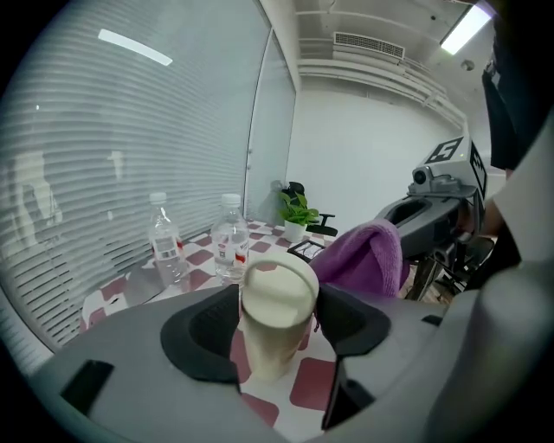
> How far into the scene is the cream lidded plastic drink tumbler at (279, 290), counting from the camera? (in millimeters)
roughly 76 mm
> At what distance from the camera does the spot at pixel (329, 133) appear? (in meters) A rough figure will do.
roughly 1.59 m
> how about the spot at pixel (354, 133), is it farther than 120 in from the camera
no
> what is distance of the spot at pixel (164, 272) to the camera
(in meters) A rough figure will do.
roughly 0.21 m
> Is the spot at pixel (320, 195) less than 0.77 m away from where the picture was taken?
no
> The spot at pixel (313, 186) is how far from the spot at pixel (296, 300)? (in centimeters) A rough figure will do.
roughly 194 cm
